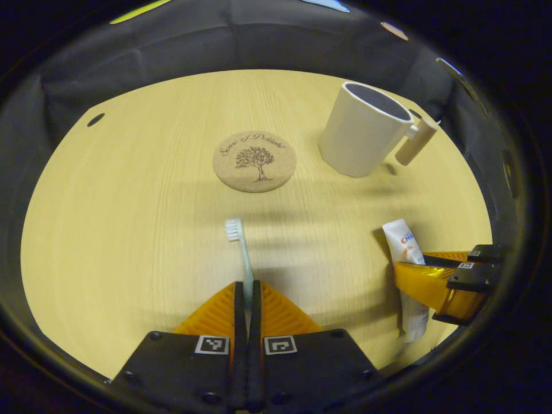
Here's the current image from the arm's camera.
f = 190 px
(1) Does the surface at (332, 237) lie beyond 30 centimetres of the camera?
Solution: no
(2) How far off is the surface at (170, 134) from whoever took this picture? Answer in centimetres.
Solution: 20.0 centimetres
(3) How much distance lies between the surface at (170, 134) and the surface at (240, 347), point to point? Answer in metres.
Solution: 0.263 metres
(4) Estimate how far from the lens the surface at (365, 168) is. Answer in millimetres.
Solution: 186 millimetres
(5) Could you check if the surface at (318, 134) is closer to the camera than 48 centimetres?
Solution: yes
